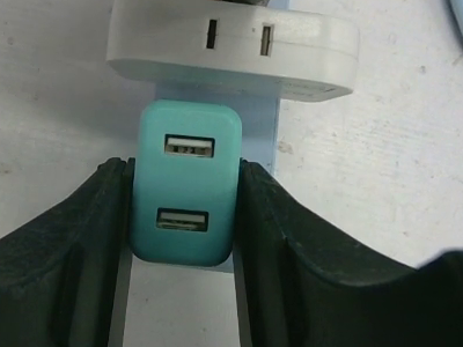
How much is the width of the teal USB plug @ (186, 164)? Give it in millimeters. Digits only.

26

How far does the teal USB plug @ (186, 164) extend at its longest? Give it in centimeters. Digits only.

4.1

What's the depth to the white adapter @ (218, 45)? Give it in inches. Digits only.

4.9

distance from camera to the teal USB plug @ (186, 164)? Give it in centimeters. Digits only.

12.7

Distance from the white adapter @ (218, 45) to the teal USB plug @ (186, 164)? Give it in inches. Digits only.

1.2

